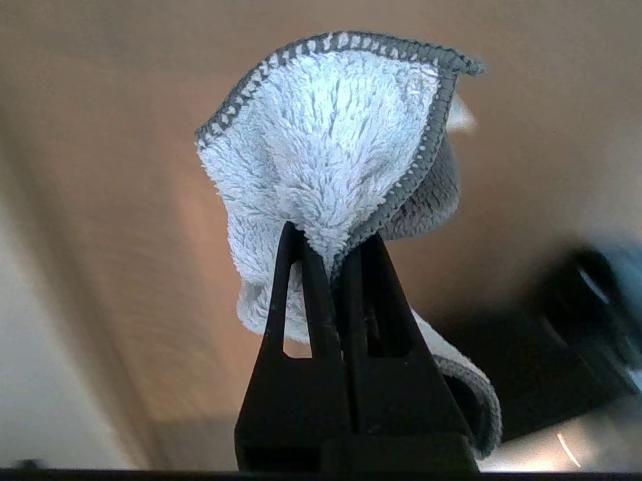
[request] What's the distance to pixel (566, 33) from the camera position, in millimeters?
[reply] 419 millimeters
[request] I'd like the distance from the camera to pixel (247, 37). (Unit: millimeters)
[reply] 388 millimeters
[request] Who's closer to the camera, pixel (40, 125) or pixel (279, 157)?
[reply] pixel (279, 157)
